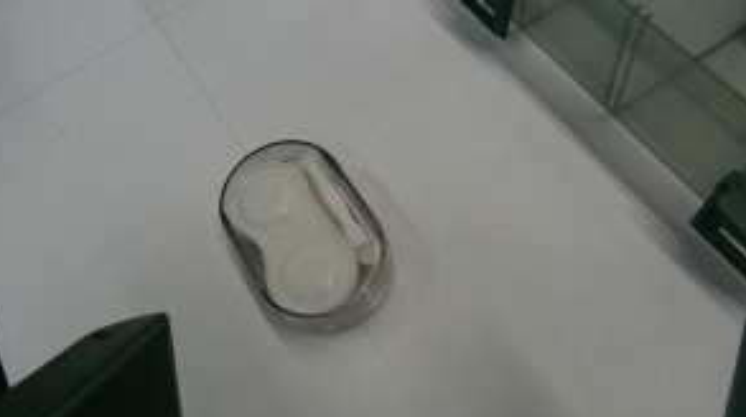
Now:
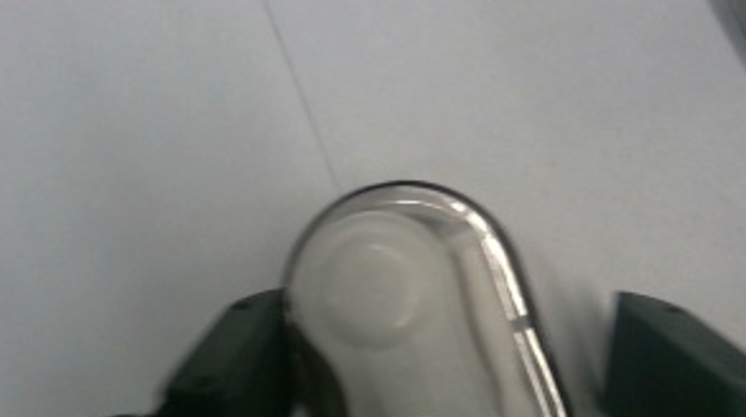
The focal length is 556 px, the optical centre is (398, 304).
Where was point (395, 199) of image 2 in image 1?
[271, 154]
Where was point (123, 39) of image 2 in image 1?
[128, 135]
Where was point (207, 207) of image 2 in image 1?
[185, 203]
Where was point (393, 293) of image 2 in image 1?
[277, 197]
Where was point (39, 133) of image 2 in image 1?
[90, 192]
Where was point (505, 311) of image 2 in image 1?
[337, 190]
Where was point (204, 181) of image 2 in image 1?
[181, 191]
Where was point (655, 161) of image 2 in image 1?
[428, 111]
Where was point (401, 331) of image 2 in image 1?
[284, 214]
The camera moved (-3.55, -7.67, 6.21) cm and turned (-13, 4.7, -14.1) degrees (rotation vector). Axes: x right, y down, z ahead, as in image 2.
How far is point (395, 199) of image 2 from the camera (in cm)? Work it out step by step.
In image 1: (271, 154)
Lens distortion: small
With the camera's turn undone = (271, 154) rotated by (13, -4.7, 14.1) degrees = (269, -34)
Disparity in y = -34 - 199 = -233 px
Pixels from centre = -34 - 304 = -338 px
Depth = (focal length * move down - pixels from centre * move ahead) / disparity = (556 * (-7.67) - (-338) * 6.21) / (-233) = (-4264.52 - (-2098.98)) / (-233) = -2165.54 / (-233) = 9.3 cm
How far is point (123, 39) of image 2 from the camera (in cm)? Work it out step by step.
In image 1: (128, 135)
Lens distortion: small
With the camera's turn undone = (128, 135) rotated by (13, -4.7, 14.1) degrees = (108, -108)
Disparity in y = -108 - 39 = -147 px
Pixels from centre = -108 - 304 = -412 px
Depth = (focal length * move down - pixels from centre * move ahead) / disparity = (556 * (-7.67) - (-412) * 6.21) / (-147) = (-4264.52 - (-2558.52)) / (-147) = -1706 / (-147) = 11.6 cm
